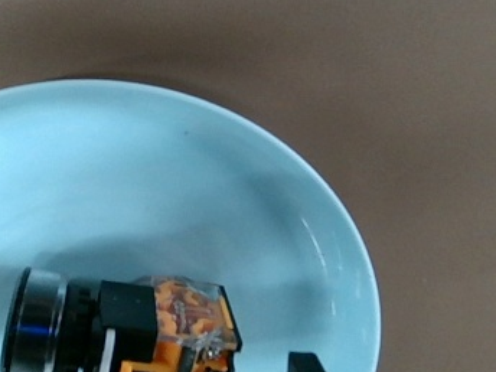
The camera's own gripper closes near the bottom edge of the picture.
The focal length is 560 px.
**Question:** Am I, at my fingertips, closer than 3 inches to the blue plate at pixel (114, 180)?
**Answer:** Yep.

